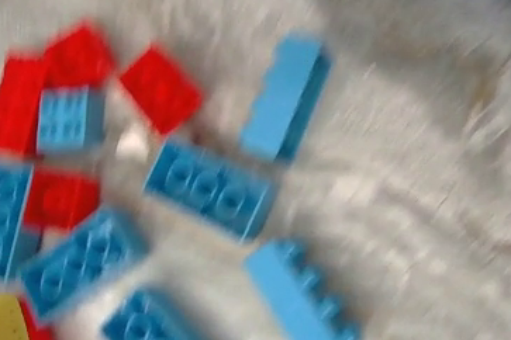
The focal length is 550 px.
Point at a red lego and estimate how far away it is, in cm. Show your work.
Pixel: (162, 89)
Edge pixels: (140, 107), (182, 72)
Size in the image = sqrt((182 - 140)^2 + (107 - 72)^2) = 55 px
Actual size: about 3.1 cm
Depth = focal length * actual size / size in the image = 550 * 3.1 / 55 = 31.0 cm
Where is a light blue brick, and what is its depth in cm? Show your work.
Pixel: (234, 198)
Edge pixels: (156, 162), (267, 217)
Size in the image = sqrt((267 - 156)^2 + (217 - 162)^2) = 124 px
Actual size: about 6.7 cm
Depth = focal length * actual size / size in the image = 550 * 6.7 / 124 = 29.7 cm
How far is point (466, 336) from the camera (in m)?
0.258
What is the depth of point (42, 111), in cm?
32.2
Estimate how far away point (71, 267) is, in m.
0.294
